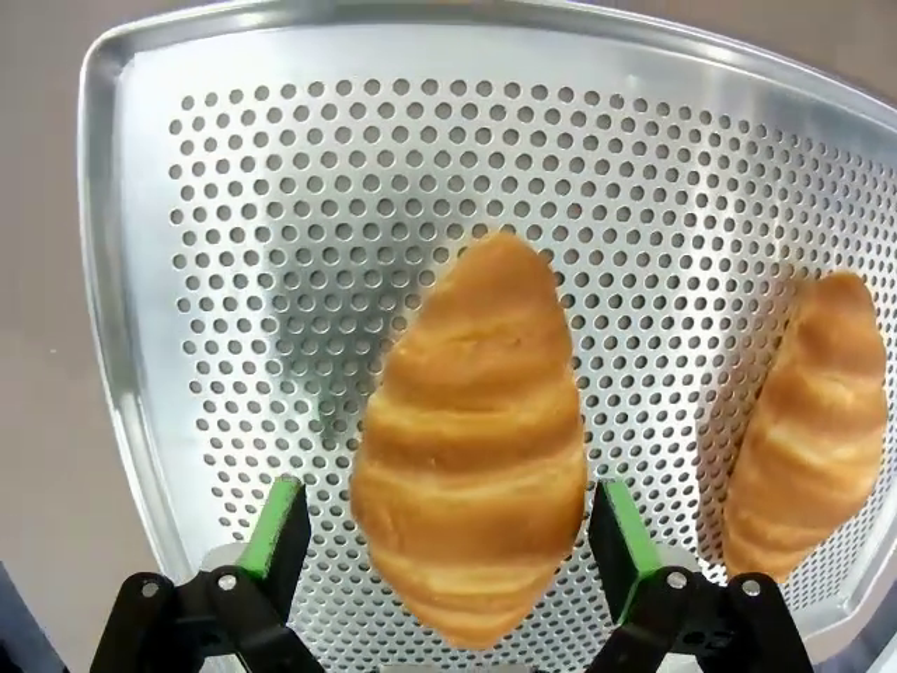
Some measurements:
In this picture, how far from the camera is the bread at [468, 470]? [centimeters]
12.2cm
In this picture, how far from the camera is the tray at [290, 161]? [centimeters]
13.4cm
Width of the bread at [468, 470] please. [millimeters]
60mm
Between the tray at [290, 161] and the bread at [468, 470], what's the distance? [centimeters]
9.8cm
